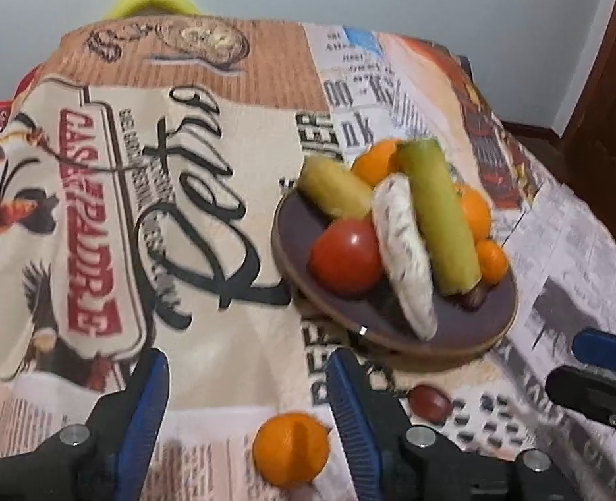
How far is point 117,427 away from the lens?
73mm

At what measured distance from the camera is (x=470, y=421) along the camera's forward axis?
0.222m

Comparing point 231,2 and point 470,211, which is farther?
point 231,2

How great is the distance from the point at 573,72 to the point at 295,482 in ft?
8.041

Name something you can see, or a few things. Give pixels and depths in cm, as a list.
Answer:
- worktop (184,252): 26.7 cm
- loose orange (290,448): 16.9 cm
- red tomato (346,256): 24.4 cm

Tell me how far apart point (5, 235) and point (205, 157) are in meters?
0.181

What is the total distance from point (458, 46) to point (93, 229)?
167.6 cm

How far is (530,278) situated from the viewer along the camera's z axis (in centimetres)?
32.9

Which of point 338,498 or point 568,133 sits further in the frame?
point 568,133

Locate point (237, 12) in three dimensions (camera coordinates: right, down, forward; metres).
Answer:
(-0.204, -0.774, 1.143)

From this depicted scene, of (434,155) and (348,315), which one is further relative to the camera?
(434,155)

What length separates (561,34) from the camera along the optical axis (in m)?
1.542

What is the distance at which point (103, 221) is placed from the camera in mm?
278

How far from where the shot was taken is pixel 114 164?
32.6 cm

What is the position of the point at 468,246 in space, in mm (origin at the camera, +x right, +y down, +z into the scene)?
(115, -3, 272)

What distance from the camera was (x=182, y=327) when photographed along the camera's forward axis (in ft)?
0.761

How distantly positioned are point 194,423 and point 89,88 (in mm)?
367

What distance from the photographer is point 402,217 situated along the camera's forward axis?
9.09 inches
